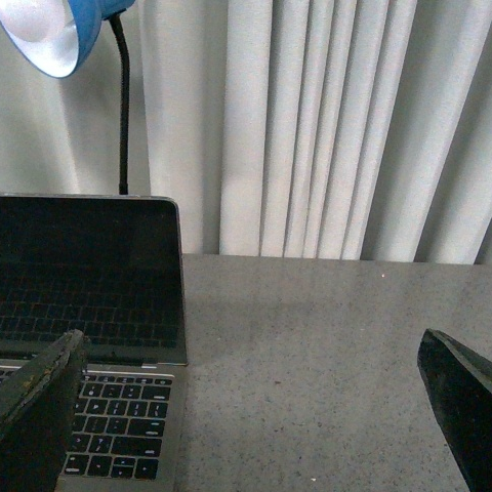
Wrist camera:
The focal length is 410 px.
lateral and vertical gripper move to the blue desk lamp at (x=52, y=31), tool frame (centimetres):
left 15, up 6
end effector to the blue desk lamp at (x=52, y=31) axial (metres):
0.33
